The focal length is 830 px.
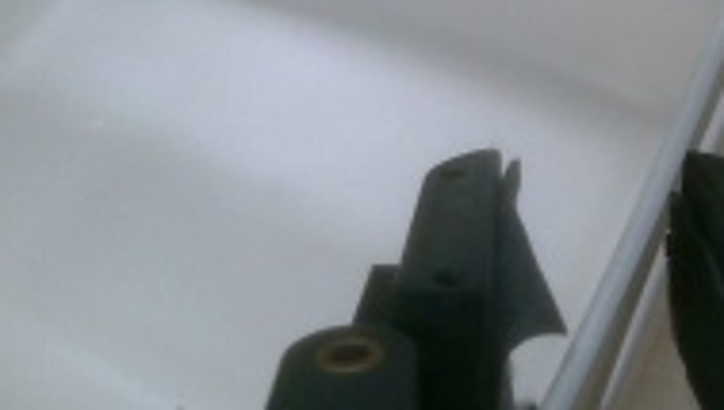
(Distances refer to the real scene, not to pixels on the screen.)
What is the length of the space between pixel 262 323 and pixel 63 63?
4.92 inches

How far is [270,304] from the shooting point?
246 mm

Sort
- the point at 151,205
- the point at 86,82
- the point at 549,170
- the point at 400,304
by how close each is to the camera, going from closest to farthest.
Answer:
the point at 400,304, the point at 549,170, the point at 151,205, the point at 86,82

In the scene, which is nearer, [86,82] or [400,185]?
[400,185]

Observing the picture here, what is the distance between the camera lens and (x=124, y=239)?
0.878 feet

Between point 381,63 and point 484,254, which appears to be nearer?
point 484,254

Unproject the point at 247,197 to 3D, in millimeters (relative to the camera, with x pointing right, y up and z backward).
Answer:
(-33, 3, -264)

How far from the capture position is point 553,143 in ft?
0.820

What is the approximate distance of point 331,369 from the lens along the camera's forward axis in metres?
0.072

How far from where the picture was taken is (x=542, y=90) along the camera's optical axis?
0.258 metres

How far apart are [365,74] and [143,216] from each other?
0.081 metres

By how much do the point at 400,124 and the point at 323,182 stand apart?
0.098 ft

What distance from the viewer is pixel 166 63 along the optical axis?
0.296 metres

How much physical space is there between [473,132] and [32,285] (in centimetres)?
13.8

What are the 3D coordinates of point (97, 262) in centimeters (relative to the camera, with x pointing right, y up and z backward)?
(-7.6, -1.7, -26.6)

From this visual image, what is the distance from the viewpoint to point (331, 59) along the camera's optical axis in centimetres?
28.1

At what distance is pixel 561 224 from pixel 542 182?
0.015 meters

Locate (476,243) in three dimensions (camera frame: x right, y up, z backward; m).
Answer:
(0.012, -0.004, -0.084)

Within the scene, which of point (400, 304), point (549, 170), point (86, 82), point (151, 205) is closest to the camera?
point (400, 304)

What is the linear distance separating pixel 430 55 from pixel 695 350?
0.650 feet

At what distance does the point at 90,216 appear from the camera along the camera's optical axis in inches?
10.81

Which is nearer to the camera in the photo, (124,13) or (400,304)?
(400,304)

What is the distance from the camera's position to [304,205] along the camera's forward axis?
0.259 m
